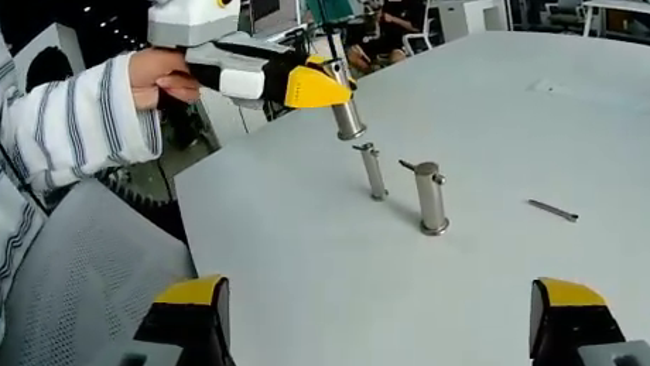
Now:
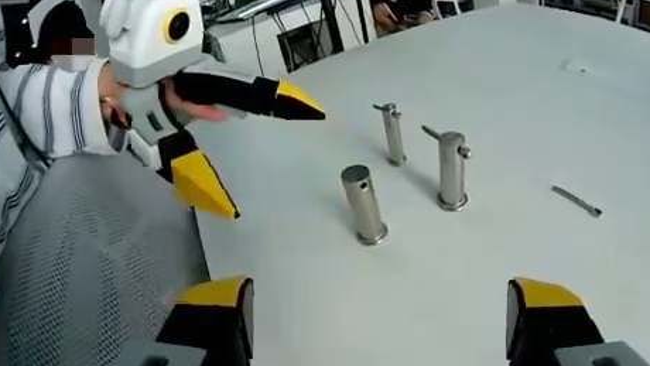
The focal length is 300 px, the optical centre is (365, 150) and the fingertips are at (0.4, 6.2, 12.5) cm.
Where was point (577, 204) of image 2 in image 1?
[553, 213]
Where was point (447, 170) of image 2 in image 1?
[425, 198]
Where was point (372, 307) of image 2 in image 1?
[363, 327]
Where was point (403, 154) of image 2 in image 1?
[384, 189]
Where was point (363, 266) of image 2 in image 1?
[349, 290]
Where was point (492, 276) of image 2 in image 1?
[477, 290]
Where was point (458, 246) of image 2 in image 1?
[442, 267]
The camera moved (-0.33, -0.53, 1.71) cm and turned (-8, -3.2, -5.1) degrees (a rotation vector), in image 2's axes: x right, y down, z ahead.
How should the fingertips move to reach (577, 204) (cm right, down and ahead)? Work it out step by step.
In image 1: (553, 213)
Lens distortion: too large to triangulate
Estimated depth ≈ 20.7 cm
Right of the camera ≈ 18.2 cm
Down from the camera ≈ 4.7 cm
From the fingertips = (right, down, depth) − fingertips = (18.2, 4.7, 20.7) − (0.4, 6.2, 12.5) = (17.8, -1.5, 8.2) cm
Is that point where the fingertips would close? no
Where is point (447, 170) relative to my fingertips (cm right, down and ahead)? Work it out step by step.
In image 1: (425, 198)
Lens distortion: small
With the camera's turn undone = (425, 198) rotated by (8, 3.2, 5.1) degrees = (439, 162)
Disparity in x = 439 − 447 = -8 px, too small to triangulate
Estimated depth ≈ 22.0 cm
Right of the camera ≈ 6.2 cm
Down from the camera ≈ 1.5 cm
From the fingertips = (right, down, depth) − fingertips = (6.2, 1.5, 22.0) − (0.4, 6.2, 12.5) = (5.8, -4.7, 9.5) cm
Is that point where the fingertips would close? no
